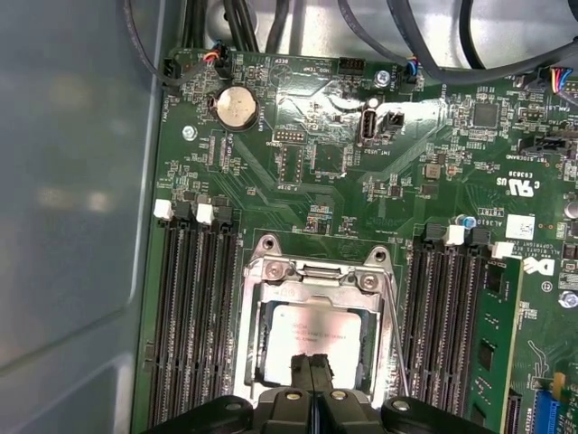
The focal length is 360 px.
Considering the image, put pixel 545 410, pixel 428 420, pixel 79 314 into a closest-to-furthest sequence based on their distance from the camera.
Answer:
1. pixel 428 420
2. pixel 79 314
3. pixel 545 410

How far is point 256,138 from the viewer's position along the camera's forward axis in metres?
0.182

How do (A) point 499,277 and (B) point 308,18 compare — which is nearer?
(A) point 499,277

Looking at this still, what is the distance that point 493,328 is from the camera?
156 mm

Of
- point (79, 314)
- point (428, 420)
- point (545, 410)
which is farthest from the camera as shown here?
point (545, 410)

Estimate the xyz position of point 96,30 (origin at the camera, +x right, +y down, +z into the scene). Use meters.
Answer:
(-0.071, -0.070, 0.131)

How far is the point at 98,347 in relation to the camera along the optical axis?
0.509 feet

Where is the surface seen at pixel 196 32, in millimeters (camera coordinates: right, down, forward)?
(-50, -104, 197)

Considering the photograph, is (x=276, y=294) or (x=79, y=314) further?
(x=276, y=294)

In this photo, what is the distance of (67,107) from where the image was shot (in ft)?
0.395

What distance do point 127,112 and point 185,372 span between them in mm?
129

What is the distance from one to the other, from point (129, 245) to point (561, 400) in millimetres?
213

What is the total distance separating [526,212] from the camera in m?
0.174

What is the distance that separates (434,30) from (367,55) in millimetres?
38

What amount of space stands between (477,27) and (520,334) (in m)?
0.159

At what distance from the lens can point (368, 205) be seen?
0.178 meters

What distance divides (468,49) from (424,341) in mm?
148

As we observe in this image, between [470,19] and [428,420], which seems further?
[470,19]

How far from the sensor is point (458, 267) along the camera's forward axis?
0.171 metres

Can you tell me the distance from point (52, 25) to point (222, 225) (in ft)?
0.313

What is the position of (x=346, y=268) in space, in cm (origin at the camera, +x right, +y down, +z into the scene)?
(2.9, 2.3, 17.3)

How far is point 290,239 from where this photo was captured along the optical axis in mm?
181

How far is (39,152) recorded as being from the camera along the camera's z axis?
0.110m
